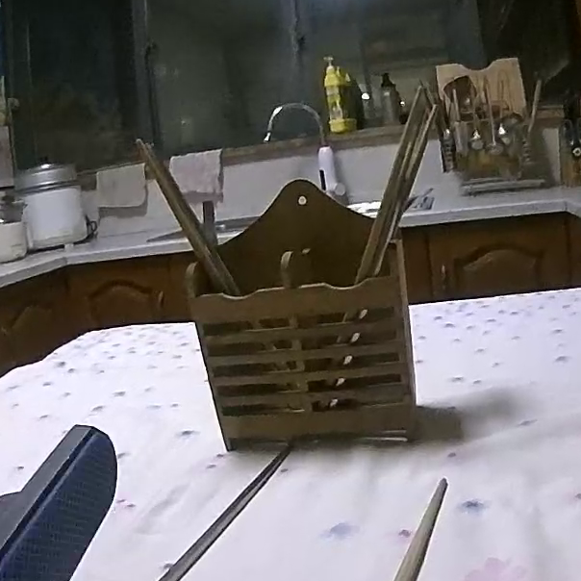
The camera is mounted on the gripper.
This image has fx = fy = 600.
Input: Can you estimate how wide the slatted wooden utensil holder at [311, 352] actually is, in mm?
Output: 147 mm
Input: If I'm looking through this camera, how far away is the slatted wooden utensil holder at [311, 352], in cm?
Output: 39.4 cm
